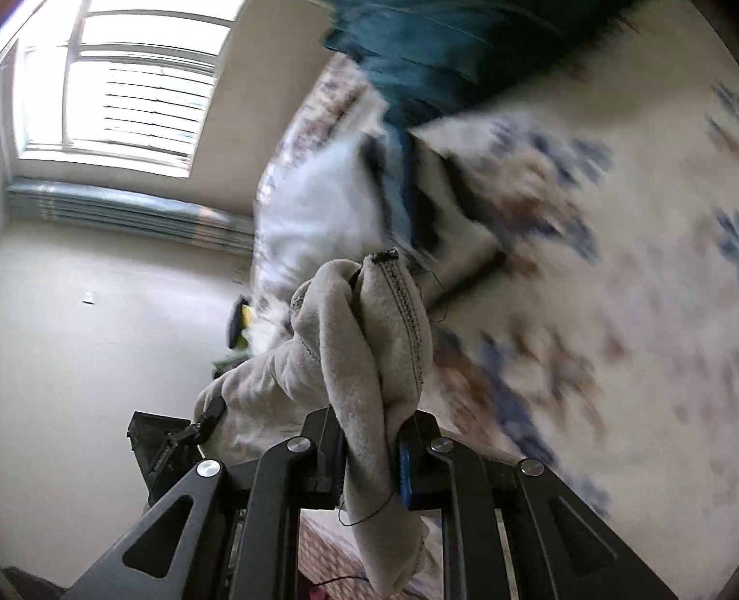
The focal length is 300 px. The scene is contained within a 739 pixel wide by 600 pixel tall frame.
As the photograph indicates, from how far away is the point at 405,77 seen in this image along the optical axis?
0.346 metres

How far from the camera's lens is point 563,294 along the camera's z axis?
0.672ft

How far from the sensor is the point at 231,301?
2.192 metres

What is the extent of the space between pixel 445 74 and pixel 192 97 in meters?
1.895

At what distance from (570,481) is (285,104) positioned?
1.777m

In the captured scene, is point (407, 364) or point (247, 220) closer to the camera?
point (407, 364)

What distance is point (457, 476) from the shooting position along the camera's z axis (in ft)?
0.198

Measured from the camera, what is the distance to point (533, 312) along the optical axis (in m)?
0.227

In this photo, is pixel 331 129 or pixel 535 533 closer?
pixel 535 533

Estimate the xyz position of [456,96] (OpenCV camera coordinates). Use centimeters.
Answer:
(11.3, -26.3, 30.3)

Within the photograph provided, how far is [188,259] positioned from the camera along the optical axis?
2080 millimetres

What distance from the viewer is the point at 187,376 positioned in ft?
5.962

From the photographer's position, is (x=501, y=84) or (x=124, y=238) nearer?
(x=501, y=84)

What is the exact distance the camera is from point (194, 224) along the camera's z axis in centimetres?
187.1

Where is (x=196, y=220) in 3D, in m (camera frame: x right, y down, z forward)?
(-1.268, -0.592, 1.850)

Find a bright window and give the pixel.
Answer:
[125,99]

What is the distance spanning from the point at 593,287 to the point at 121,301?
2.525 meters
